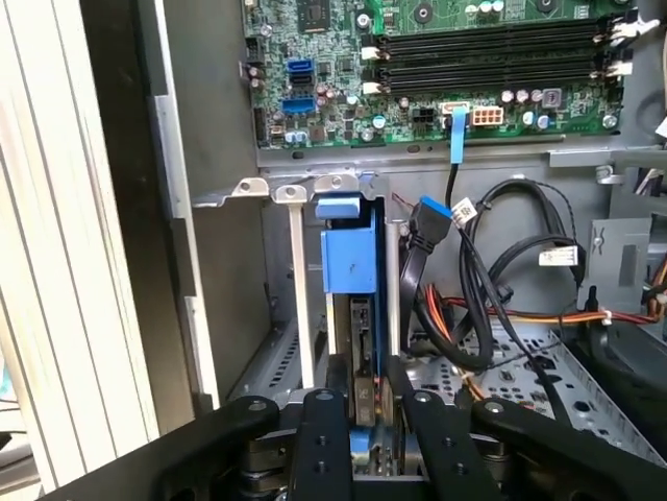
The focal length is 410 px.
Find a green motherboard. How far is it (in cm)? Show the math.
Pixel: (344, 72)
Edge pixels: (246, 74), (622, 74)
Size in pixels = 622 − 246 = 376 px
Actual size ≈ 23.9 cm
Depth = focal length × actual size / size in pixels = 410 × 23.9 / 376 = 26.1 cm
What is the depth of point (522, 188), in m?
0.30
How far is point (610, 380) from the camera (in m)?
0.24
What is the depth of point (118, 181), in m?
0.15
